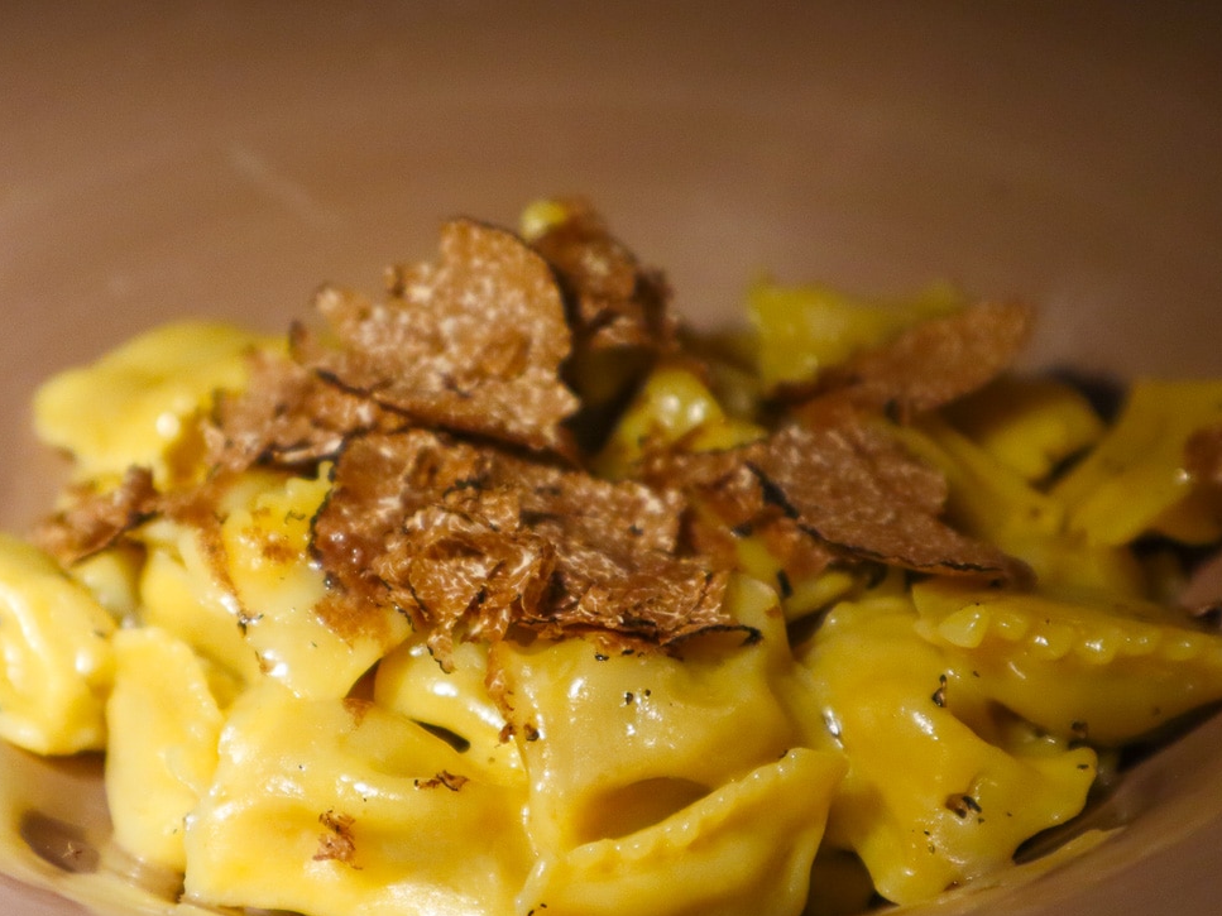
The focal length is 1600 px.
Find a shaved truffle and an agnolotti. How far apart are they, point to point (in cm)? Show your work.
Shaved truffle: at (507, 542), depth ~ 13.3 cm
Agnolotti: at (355, 821), depth ~ 13.1 cm
Offset in the image plane ~ 2.6 cm
Depth offset = 13.3 - 13.1 = 0.2 cm
Straight-line distance = sqrt(offset in the image plane**2 + depth offset**2) = sqrt(2.6**2 + 0.2**2) = 2.6 cm
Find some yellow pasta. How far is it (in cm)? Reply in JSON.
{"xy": [4, 629], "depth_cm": 14.5}
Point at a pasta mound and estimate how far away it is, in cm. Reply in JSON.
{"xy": [589, 603], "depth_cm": 13.0}
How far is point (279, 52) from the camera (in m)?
0.19
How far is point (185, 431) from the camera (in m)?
0.16
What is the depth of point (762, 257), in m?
0.19
